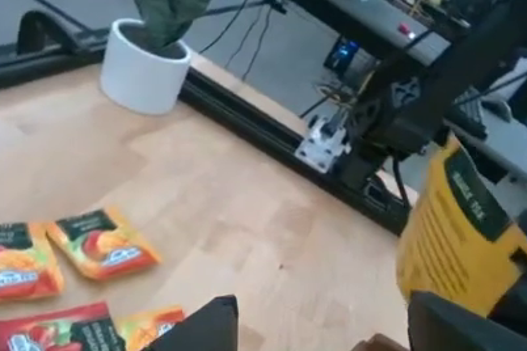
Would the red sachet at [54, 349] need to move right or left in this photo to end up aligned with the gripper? right
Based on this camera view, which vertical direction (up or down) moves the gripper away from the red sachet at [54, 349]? up
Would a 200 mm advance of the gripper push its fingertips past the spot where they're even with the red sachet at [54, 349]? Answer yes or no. yes
